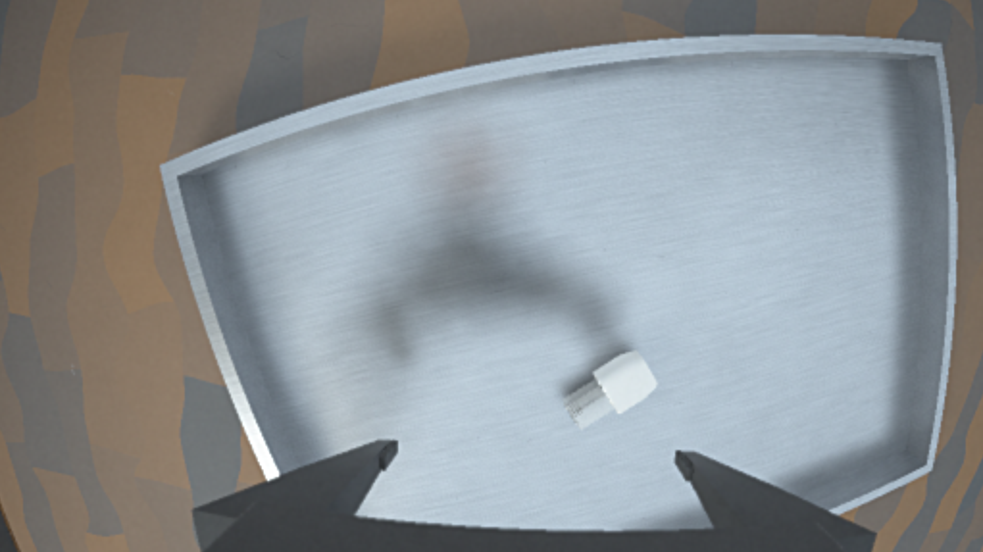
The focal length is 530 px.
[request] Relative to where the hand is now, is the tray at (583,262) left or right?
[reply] right
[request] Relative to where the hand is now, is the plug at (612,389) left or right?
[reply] right
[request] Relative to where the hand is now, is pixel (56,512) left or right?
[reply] left
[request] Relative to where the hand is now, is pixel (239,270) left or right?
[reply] left
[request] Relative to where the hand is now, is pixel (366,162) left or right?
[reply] left
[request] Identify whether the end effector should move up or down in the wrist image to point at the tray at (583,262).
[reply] up
